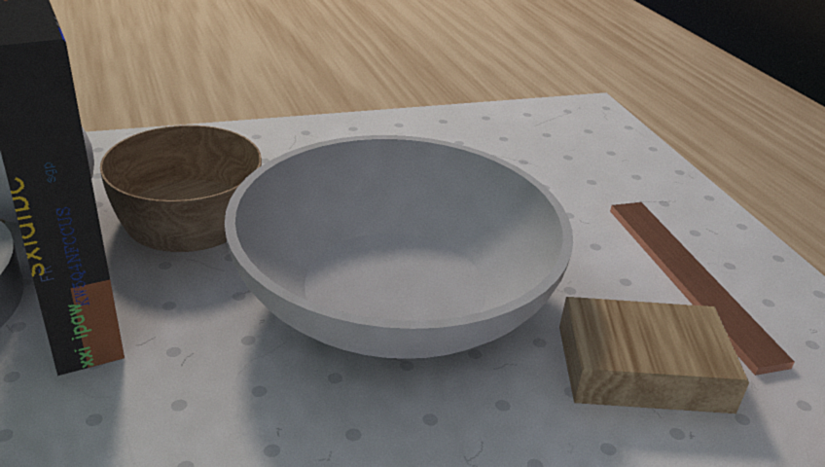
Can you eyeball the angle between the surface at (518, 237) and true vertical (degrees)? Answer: 42
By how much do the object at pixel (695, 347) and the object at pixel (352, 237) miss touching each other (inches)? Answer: 0.5
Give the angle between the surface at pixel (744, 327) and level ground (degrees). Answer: 0
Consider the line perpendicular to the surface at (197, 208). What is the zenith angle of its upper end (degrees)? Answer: 86
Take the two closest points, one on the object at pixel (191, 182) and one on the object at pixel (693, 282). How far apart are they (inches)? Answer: 8.2
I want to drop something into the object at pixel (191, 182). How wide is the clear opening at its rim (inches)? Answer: 3.2
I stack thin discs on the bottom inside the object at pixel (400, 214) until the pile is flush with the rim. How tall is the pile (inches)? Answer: 1.6
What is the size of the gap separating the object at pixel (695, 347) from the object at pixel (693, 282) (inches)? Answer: 0.4
